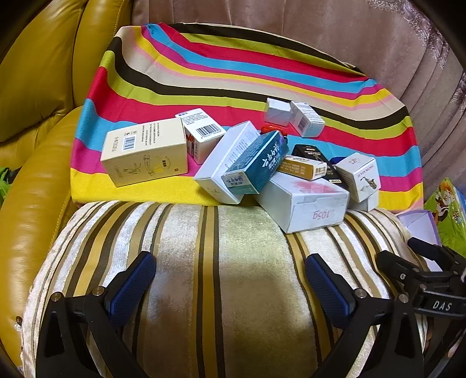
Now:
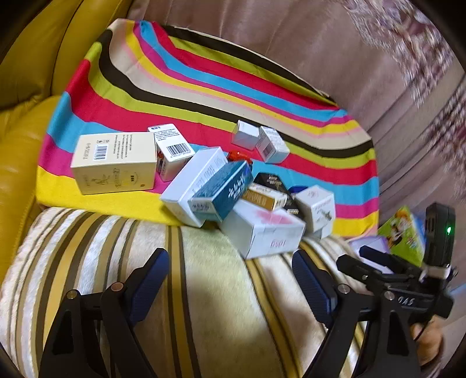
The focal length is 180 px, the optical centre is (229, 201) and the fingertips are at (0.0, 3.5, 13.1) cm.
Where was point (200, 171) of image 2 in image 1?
[232, 146]
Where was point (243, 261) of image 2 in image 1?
[283, 235]
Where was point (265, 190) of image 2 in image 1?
[303, 159]
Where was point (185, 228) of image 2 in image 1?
[222, 207]
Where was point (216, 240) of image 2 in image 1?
[255, 216]
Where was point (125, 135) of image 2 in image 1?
[152, 124]
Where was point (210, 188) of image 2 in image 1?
[243, 160]
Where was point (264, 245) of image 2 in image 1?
[305, 217]
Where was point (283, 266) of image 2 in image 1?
[328, 240]
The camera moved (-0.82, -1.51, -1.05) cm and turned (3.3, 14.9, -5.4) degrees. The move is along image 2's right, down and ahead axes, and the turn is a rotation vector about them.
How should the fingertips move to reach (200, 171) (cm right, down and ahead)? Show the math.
Same point in image 1: (232, 146)
Lens distortion: too large to triangulate
Estimated depth ≈ 17.7 cm
Right of the camera = (x - centre x) · depth / focal length = (200 - 229) · 17.7 / 180 = -2.9 cm
Down from the camera = (y - centre y) · depth / focal length = (171 - 201) · 17.7 / 180 = -3.0 cm
From the fingertips = (right, down, depth) - fingertips = (-2.9, -3.0, 17.7) - (0.0, 3.5, 13.1) = (-2.9, -6.5, 4.6) cm
Would the fingertips close on that exact spot? no
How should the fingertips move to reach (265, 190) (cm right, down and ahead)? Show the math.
Same point in image 1: (303, 159)
Lens distortion: too large to triangulate
Estimated depth ≈ 20.0 cm
Right of the camera = (x - centre x) · depth / focal length = (265 - 229) · 20.0 / 180 = 4.0 cm
Down from the camera = (y - centre y) · depth / focal length = (190 - 201) · 20.0 / 180 = -1.2 cm
From the fingertips = (right, down, depth) - fingertips = (4.0, -1.2, 20.0) - (0.0, 3.5, 13.1) = (4.0, -4.7, 6.9) cm
Would the fingertips close on that exact spot? no
